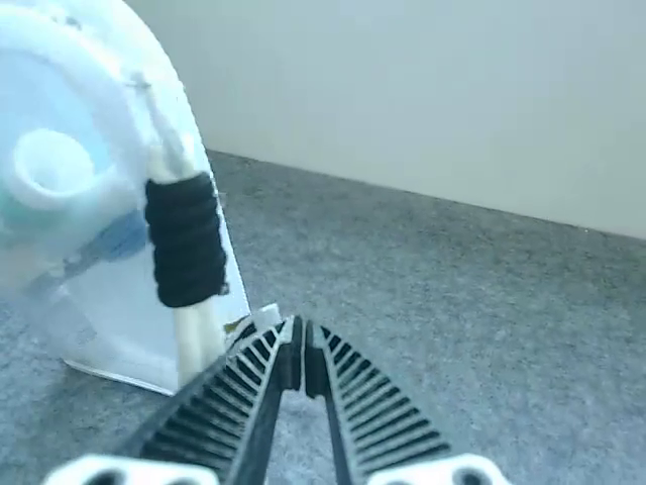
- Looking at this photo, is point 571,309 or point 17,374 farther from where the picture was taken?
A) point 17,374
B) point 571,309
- B) point 571,309
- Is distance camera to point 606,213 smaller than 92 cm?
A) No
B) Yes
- B) Yes
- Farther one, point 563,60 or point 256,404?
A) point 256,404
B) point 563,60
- B) point 563,60
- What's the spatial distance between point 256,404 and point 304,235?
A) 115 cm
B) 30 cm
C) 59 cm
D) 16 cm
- B) 30 cm
